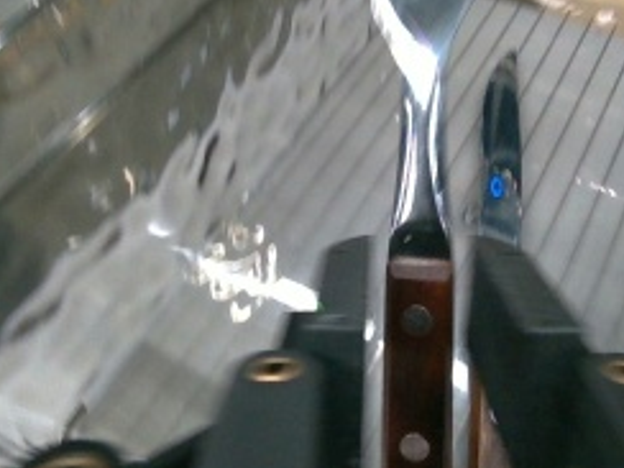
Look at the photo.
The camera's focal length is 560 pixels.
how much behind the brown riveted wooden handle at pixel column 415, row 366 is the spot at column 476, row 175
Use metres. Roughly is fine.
0.11 m

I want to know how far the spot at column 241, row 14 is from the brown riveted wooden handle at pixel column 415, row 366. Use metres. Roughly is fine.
0.11 m

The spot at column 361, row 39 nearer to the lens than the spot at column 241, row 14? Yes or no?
no

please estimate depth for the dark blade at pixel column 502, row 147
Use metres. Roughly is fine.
0.20 m

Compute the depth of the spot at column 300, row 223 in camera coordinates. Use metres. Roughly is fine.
0.19 m

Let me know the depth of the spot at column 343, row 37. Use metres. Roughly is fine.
0.21 m

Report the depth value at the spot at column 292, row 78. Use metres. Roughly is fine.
0.19 m

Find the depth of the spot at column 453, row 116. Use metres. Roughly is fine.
0.21 m

